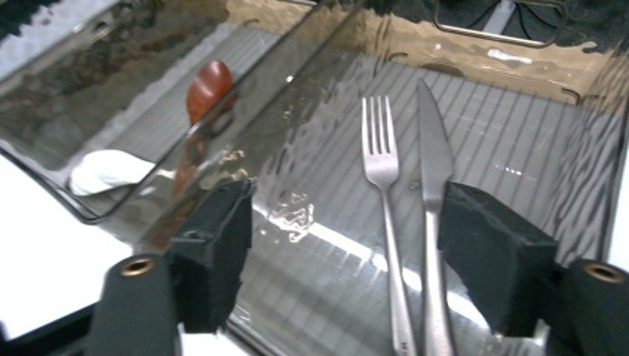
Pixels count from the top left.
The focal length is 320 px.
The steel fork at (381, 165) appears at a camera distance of 0.224 m.
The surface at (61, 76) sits 0.256 m from the camera.
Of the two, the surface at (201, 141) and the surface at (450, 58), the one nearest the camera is the surface at (201, 141).
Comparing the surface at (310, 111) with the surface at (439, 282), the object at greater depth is the surface at (310, 111).
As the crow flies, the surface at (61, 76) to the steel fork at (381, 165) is 0.261 m.
